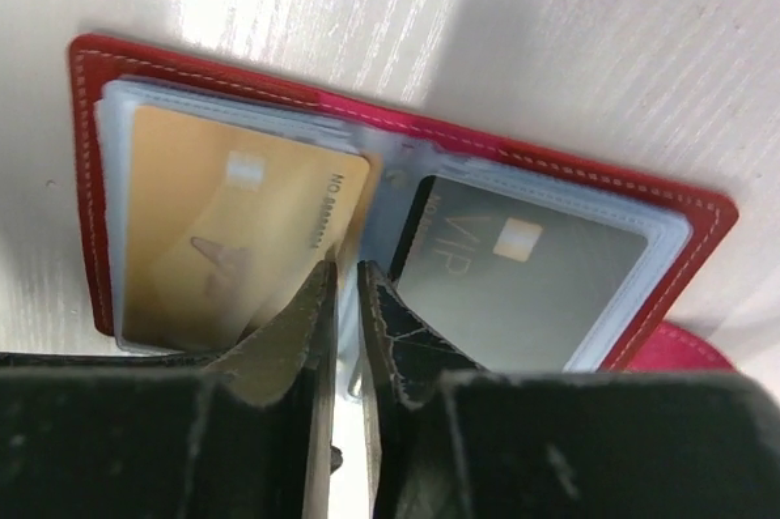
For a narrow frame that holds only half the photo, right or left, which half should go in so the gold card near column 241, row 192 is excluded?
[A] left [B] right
B

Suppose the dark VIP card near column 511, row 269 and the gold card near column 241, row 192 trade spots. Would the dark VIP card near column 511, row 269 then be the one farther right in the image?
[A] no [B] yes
A

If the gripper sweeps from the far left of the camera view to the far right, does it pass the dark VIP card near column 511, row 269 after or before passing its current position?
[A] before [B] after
B

